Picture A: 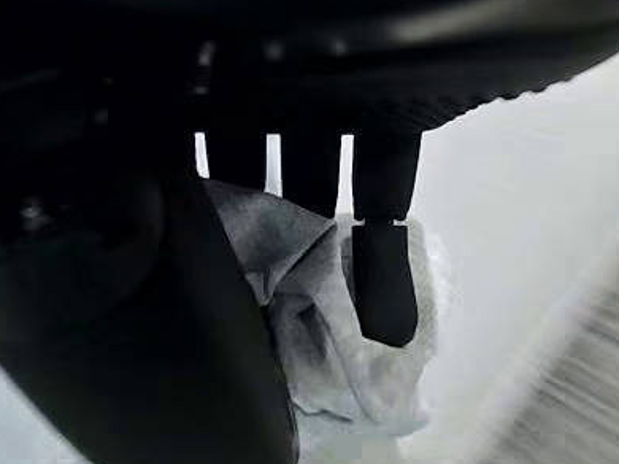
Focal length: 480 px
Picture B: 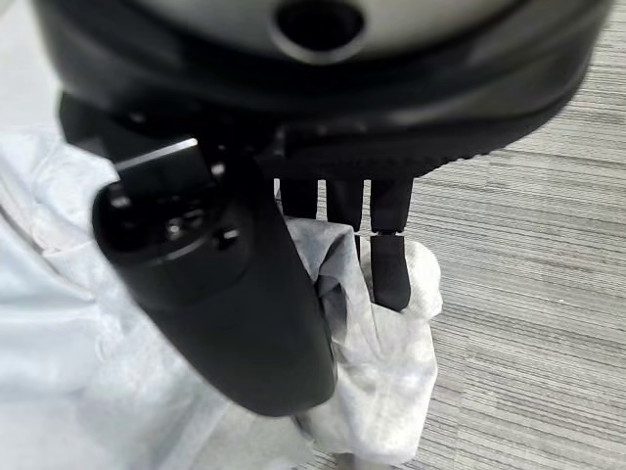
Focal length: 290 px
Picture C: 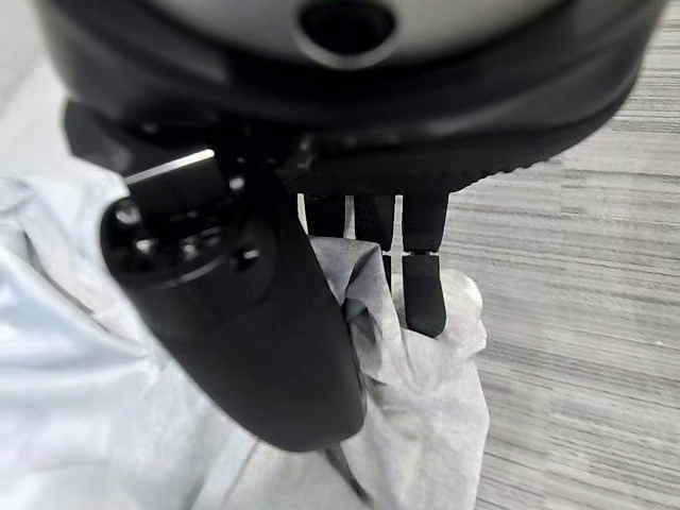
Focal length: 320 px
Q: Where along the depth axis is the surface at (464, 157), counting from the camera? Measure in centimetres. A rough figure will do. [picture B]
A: It's about 7cm away.
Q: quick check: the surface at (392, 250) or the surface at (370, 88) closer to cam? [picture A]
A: The surface at (370, 88), by the look of it.
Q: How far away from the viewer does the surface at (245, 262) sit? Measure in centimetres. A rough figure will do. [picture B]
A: Approximately 6cm.
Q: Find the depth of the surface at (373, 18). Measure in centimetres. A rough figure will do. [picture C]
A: Close to 4cm.
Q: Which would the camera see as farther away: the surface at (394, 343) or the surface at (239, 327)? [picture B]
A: The surface at (394, 343) is the more distant one.
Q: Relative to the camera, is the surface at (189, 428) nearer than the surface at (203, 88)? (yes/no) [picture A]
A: No.
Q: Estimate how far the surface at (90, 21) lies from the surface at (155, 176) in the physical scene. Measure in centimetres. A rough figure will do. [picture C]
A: About 2cm apart.
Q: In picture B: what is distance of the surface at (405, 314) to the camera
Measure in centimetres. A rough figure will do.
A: Roughly 12cm.
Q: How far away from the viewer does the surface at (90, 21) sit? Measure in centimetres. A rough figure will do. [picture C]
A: Depth: 4cm.
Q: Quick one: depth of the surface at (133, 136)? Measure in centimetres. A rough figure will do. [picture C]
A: 5cm from the camera.
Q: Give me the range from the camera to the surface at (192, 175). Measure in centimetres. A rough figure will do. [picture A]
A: 7cm from the camera.
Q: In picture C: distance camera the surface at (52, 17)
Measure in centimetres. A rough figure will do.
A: Depth: 4cm.
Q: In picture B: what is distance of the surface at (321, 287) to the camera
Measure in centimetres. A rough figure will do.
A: Looks like 11cm.
